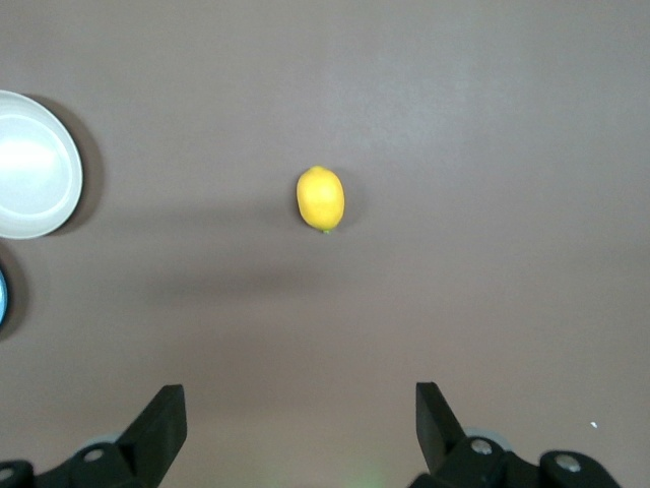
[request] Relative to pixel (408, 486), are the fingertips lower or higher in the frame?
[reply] higher
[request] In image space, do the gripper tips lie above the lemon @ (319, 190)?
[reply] nope
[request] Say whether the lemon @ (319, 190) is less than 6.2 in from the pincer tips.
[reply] nope
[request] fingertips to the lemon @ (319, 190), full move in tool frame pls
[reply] right by 0.1 in; up by 3.5 in; forward by 13.9 in
